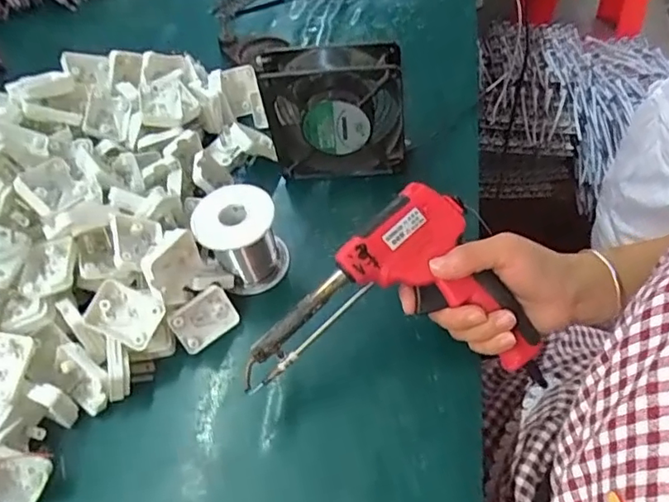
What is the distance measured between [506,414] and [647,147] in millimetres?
433

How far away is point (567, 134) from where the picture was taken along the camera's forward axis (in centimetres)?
98.1

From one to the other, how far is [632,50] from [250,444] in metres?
1.02

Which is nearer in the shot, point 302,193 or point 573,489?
point 573,489

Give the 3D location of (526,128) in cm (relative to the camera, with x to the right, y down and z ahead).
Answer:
(34.0, -21.5, 98.7)

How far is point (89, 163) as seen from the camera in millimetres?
492

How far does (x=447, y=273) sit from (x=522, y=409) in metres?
0.17

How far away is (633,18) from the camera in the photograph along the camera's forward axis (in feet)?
4.79

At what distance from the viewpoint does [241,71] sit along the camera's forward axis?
0.61 metres

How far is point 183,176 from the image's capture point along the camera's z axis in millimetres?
553

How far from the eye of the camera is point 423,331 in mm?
446

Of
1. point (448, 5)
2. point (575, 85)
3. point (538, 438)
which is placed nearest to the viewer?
point (538, 438)

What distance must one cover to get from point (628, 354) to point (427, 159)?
1.102 ft

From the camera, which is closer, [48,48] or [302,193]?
[302,193]

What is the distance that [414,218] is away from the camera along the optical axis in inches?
15.57

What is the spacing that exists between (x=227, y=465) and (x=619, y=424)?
27.7 centimetres

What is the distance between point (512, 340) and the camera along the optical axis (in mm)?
383

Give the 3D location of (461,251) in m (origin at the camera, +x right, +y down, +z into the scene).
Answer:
(0.088, 0.000, 0.384)

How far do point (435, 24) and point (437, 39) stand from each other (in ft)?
0.10

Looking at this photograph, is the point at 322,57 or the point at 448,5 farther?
the point at 448,5

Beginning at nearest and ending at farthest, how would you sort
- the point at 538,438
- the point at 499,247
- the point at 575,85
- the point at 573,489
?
1. the point at 573,489
2. the point at 499,247
3. the point at 538,438
4. the point at 575,85

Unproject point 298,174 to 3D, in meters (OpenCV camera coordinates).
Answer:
(-0.034, -0.074, 0.556)

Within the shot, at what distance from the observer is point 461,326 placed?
0.40 meters
